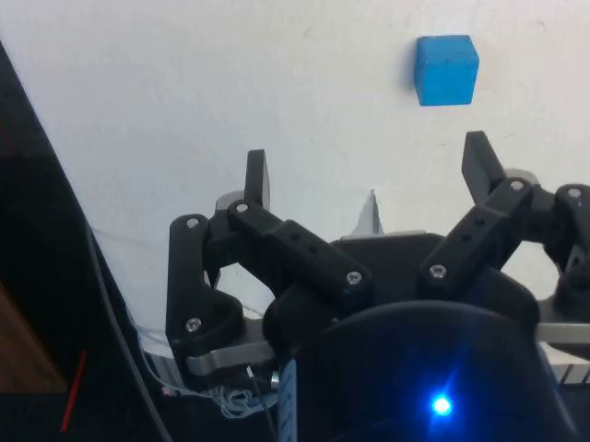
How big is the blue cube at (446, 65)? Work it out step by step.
Physical size ≈ 6.8 cm
Endpoints: (446, 35), (446, 105)
Size in the image = 105 − 35 = 70 px
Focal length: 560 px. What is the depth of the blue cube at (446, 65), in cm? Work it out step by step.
Distance from the camera = focal length × physical size ÷ size in the image = 560 × 6.8 ÷ 70 = 54.4 cm
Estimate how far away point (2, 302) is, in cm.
116.6
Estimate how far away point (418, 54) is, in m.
0.562
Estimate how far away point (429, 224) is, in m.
0.743
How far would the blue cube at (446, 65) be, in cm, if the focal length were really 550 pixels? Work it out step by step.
Distance from the camera = focal length × physical size ÷ size in the image = 550 × 6.8 ÷ 70 = 53.4 cm
